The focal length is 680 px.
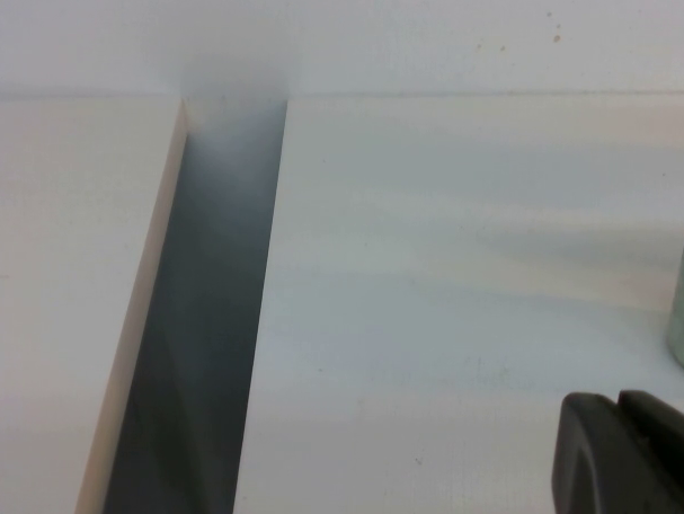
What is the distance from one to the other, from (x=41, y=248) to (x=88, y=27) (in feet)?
0.820

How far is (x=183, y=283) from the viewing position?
798 mm

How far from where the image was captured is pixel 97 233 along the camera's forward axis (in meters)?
0.487

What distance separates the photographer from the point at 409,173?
0.535 metres

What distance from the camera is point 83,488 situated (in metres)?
0.324

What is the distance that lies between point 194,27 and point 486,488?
0.474 meters

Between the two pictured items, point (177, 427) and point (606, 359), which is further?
point (177, 427)

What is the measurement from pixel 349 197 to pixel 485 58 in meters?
0.206

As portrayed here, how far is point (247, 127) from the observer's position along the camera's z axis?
0.671m

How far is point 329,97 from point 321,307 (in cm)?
29.2

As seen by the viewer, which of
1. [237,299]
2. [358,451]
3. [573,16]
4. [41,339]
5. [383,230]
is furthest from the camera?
[237,299]

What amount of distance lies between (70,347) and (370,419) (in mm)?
181

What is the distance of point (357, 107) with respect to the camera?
24.60 inches

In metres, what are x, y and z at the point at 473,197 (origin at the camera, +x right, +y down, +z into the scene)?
(0.098, -0.044, 0.507)

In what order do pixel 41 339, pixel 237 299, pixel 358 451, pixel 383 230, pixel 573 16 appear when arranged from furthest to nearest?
1. pixel 237 299
2. pixel 573 16
3. pixel 383 230
4. pixel 41 339
5. pixel 358 451

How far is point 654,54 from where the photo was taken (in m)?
0.601

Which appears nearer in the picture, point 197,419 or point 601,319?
point 601,319

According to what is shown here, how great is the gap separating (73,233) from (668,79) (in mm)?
518

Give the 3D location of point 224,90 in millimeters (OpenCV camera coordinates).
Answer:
(-111, -157, 648)

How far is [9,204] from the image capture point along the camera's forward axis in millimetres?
513

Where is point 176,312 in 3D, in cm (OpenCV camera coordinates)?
(-20.1, 6.8, 82.5)

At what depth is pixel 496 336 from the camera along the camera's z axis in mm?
392

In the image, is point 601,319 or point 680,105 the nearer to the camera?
point 601,319
